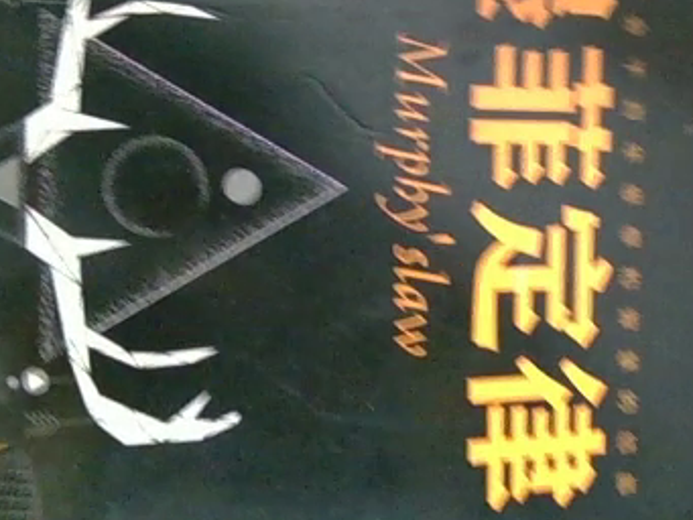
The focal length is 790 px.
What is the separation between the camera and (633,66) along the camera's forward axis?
0.480ft

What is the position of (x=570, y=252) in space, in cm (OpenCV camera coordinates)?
(4.3, -0.1, 14.9)

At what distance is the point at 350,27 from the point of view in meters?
0.136

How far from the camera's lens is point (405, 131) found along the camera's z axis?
5.53 inches

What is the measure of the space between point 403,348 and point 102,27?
7.6cm

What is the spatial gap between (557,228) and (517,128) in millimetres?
21

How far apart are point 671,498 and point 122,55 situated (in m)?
0.134

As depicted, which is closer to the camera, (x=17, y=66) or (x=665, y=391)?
(x=17, y=66)

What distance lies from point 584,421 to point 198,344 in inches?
2.94

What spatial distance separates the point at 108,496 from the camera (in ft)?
0.460

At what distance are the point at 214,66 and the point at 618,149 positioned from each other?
0.077 metres

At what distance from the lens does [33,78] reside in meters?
0.129

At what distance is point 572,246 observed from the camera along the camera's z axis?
0.488ft

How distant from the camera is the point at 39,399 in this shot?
0.445 ft

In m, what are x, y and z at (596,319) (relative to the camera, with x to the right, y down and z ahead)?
(0.048, 0.012, 0.151)

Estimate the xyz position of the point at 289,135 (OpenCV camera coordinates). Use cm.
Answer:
(-1.0, -2.2, 13.7)

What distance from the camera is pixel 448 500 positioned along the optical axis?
150 mm

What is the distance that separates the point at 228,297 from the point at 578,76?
76mm

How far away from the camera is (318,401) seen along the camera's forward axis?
144 mm
